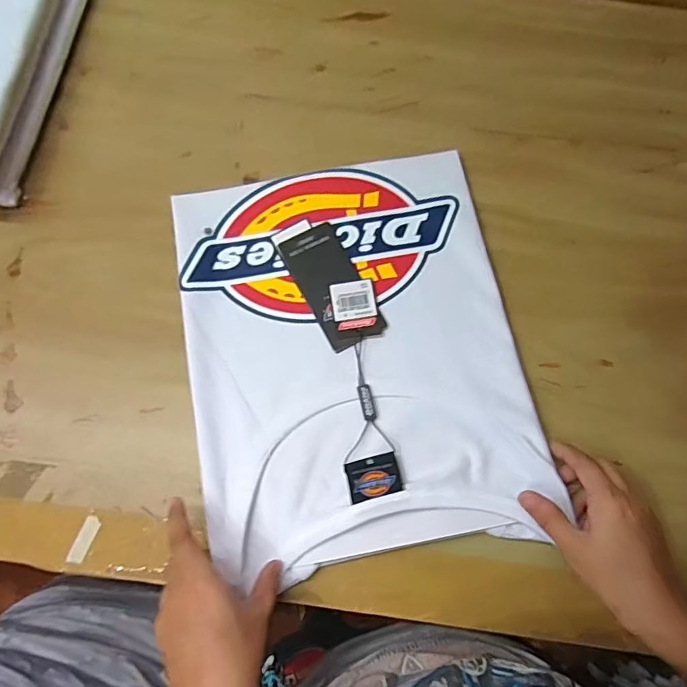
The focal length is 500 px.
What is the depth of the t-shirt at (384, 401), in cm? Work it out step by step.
Opposite edges: (328, 169), (393, 549)
Actual span ≈ 30.8 cm
Span in the image = √((393 - 328)² + (549 - 169)²) = 386 px
Depth = focal length · actual span / span in the image = 500 · 30.8 / 386 = 39.9 cm
